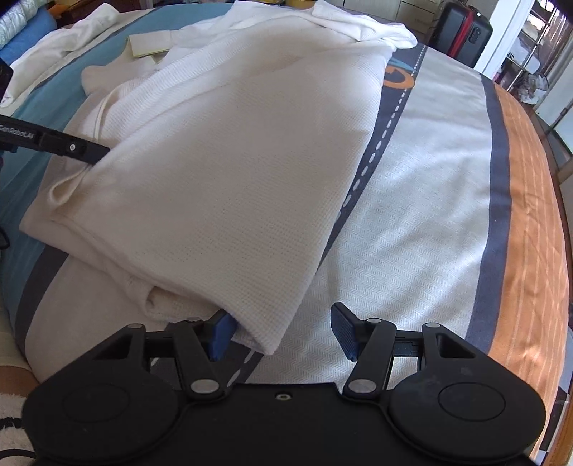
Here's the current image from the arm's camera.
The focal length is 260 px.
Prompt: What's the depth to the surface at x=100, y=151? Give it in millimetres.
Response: I'd say 182mm.

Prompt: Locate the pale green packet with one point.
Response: I can't tell, because I don't see any pale green packet.

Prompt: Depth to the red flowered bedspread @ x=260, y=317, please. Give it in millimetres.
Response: No red flowered bedspread in view, so I can't say.

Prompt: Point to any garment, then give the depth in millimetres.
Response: x=229, y=172, 177mm

